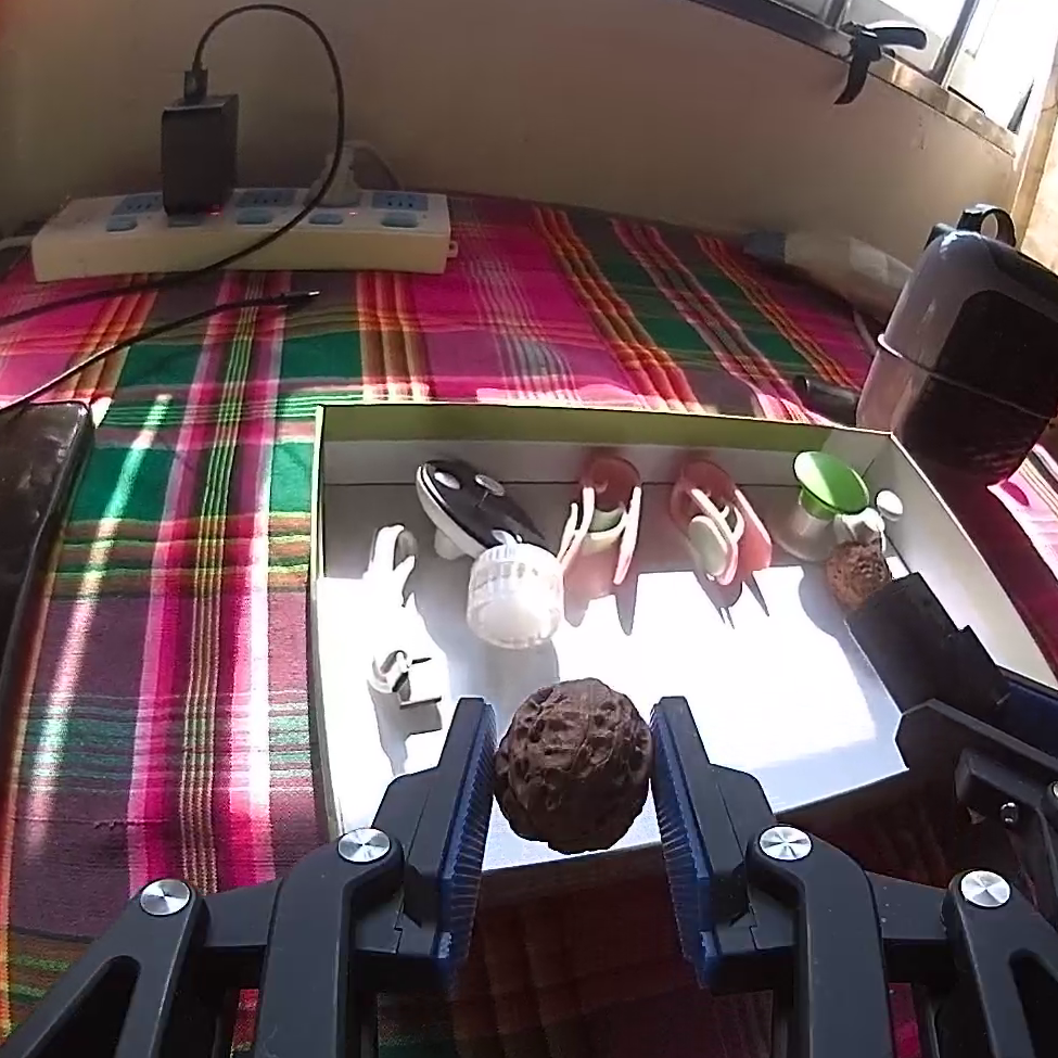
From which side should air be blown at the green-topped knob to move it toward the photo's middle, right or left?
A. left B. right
B
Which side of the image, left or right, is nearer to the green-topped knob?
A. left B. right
B
